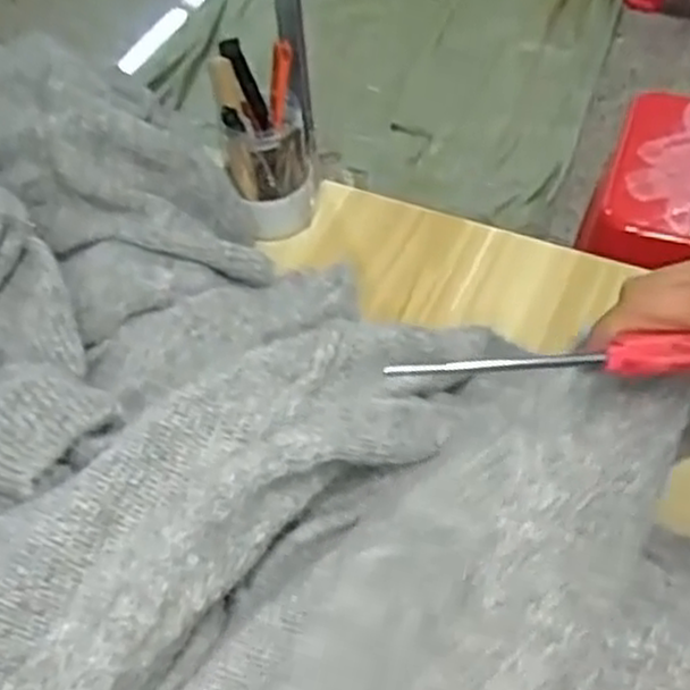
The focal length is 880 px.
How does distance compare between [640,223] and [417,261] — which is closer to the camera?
[417,261]

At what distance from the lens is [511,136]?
1871mm

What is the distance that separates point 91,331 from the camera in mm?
670

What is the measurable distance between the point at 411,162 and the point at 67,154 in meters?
1.282

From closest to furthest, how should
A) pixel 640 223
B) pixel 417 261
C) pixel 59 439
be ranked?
pixel 59 439, pixel 417 261, pixel 640 223

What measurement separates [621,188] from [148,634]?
35.00 inches

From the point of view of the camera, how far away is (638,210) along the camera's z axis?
1.116m

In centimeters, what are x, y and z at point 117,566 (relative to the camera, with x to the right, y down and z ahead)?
(-12.6, 12.3, 48.5)

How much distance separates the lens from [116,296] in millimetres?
672

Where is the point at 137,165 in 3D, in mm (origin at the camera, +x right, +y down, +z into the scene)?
(-167, -145, 713)

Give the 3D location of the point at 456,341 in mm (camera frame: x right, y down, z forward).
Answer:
(84, -3, 664)

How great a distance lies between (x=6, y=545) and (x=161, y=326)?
0.652 ft

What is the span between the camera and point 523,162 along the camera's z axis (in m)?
1.738

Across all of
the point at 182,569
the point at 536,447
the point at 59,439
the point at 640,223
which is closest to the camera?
the point at 536,447

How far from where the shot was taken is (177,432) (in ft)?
1.755

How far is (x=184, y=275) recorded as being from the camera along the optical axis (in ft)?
2.260

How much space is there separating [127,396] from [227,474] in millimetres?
145

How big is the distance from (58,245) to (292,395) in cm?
26.8

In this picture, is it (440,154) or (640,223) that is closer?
(640,223)

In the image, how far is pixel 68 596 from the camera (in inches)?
19.22

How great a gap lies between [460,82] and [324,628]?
1637 mm

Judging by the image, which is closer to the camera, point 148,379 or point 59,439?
point 59,439

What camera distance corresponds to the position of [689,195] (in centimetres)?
113.6
